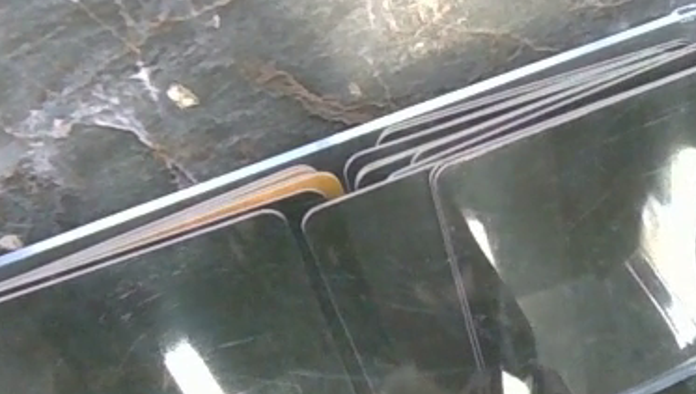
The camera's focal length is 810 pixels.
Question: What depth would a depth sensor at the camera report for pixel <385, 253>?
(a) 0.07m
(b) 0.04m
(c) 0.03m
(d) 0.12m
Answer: (d)

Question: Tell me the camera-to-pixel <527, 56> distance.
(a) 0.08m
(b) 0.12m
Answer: (b)

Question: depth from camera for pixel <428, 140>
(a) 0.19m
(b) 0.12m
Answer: (b)

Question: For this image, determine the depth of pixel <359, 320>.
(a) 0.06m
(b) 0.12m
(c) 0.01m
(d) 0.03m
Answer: (b)

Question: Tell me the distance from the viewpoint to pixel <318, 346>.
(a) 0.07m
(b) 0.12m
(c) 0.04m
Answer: (b)

